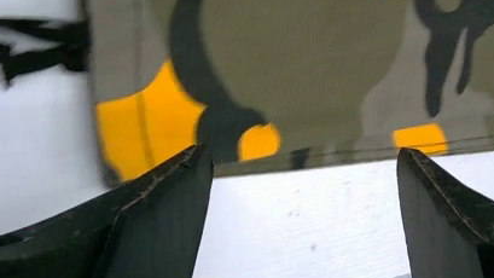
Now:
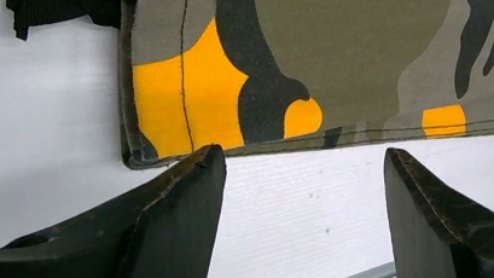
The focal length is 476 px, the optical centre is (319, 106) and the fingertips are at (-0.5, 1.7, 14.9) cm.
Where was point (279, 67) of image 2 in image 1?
[235, 97]
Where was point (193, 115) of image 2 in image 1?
[155, 143]
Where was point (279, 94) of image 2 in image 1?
[236, 122]
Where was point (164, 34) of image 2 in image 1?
[121, 76]
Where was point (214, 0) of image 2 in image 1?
[165, 45]
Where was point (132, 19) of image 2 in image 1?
[95, 66]
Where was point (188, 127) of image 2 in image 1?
[150, 153]
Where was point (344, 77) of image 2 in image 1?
[303, 104]
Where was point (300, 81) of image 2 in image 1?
[257, 109]
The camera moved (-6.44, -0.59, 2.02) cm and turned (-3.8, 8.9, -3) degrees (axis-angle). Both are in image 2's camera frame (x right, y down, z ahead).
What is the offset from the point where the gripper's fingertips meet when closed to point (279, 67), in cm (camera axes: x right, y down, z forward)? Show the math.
Match in image 1: (235, 97)
Lens distortion: small
Without the rotation = (235, 97) rotated by (3.8, -8.9, 3) degrees = (157, 58)
Disparity in x = 157 - 279 = -122 px
Pixels from centre = 157 - 319 = -162 px
Depth = (focal length * move right - pixels from centre * move ahead) / disparity = (476 * (-6.44) - (-162) * 2.02) / (-122) = (-3065.44 - (-327.24)) / (-122) = -2738.2 / (-122) = 22.4 cm
Right of the camera = (x - centre x) * depth / focal length = (279 - 319) * 22.4 / 476 = -1.9 cm
Down from the camera = (y - centre y) * depth / focal length = (67 - 106) * 22.4 / 476 = -1.8 cm
Offset = (right, down, depth) - fingertips = (-1.9, -1.8, 22.4) - (-0.5, 1.7, 14.9) = (-1.4, -3.5, 7.5) cm
Between the fingers? no
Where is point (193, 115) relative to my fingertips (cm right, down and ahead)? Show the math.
Match in image 1: (155, 143)
Lens distortion: small
Without the rotation = (155, 143) rotated by (3.8, -8.9, 3) degrees = (66, 102)
Disparity in x = 66 - 193 = -127 px
Pixels from centre = 66 - 319 = -253 px
Depth = (focal length * move right - pixels from centre * move ahead) / disparity = (476 * (-6.44) - (-253) * 2.02) / (-127) = (-3065.44 - (-511.06)) / (-127) = -2554.38 / (-127) = 20.1 cm
Right of the camera = (x - centre x) * depth / focal length = (193 - 319) * 20.1 / 476 = -5.3 cm
Down from the camera = (y - centre y) * depth / focal length = (115 - 106) * 20.1 / 476 = 0.4 cm
Offset = (right, down, depth) - fingertips = (-5.3, 0.4, 20.1) - (-0.5, 1.7, 14.9) = (-4.8, -1.3, 5.2) cm
Between the fingers? no
